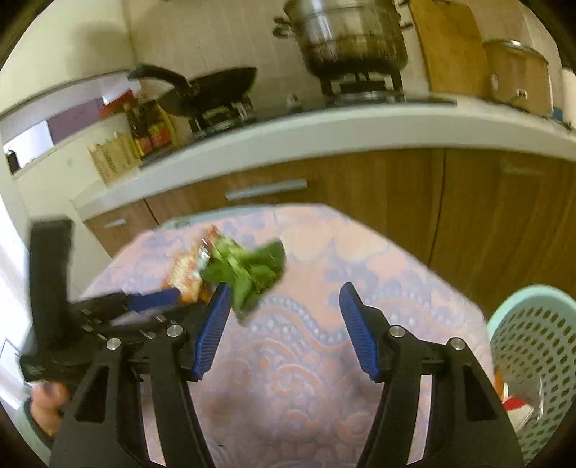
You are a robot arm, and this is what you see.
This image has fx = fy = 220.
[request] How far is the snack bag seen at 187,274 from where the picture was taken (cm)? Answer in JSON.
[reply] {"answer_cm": 23.5}
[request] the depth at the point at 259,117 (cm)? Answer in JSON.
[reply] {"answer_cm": 40.7}
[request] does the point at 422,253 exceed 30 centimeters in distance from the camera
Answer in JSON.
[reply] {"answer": true}
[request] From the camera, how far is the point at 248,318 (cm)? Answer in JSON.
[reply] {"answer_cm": 18.3}
